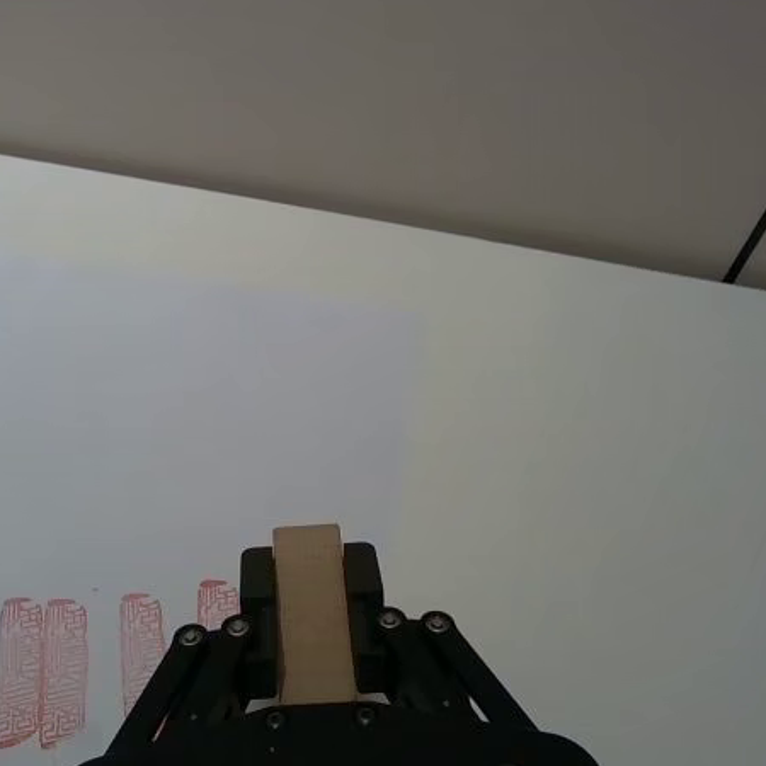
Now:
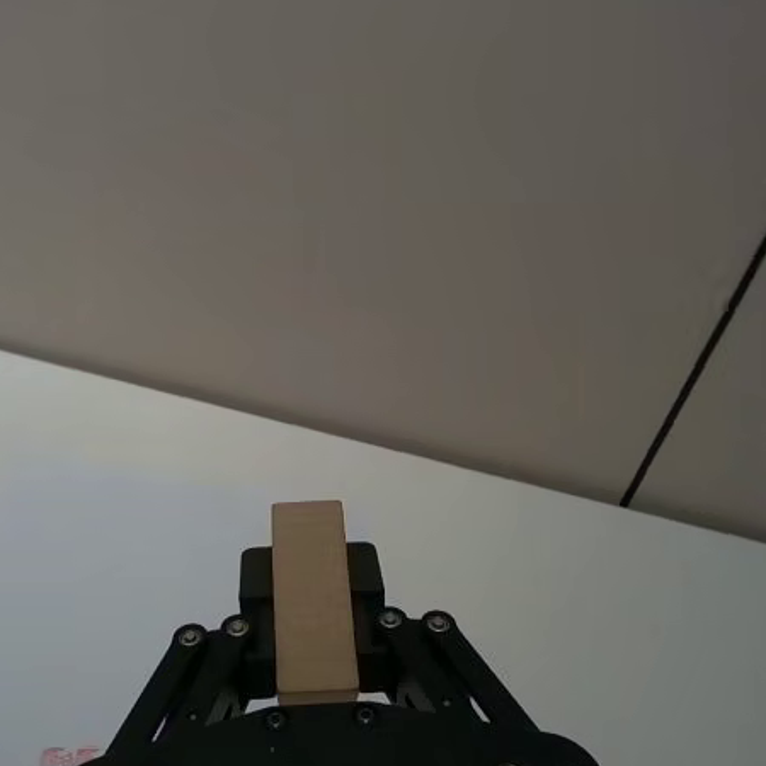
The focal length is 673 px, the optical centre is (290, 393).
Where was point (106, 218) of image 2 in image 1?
out of view
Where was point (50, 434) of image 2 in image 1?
[5, 232]
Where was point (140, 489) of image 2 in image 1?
[114, 286]
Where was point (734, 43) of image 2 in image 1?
out of view
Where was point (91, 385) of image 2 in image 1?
[55, 177]
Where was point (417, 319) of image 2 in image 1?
[461, 25]
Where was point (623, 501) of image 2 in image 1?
[729, 277]
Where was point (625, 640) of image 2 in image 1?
[738, 438]
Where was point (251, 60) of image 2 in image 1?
out of view
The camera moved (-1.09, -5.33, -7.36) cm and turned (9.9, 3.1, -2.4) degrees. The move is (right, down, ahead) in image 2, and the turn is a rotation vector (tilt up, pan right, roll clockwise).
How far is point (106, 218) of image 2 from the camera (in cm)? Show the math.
Same point in image 1: out of view, so can't triangulate
Depth ≈ 37.6 cm
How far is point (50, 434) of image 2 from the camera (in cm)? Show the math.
Same point in image 1: (5, 232)
Lens distortion: small
Corrected for the turn = (5, 232) rotated by (-9.9, -3.1, 2.4) degrees = (-26, 336)
Parallax in y = 336 − 434 = -98 px
Pixels from centre = 336 − 393 = -57 px
Depth = (focal length × move down − pixels from centre × move ahead) / parallax = (673 × (-5.33) − (-57) × (-7.36)) / (-98) = (-3587.09 − 419.52) / (-98) = -4006.61 / (-98) = 40.9 cm
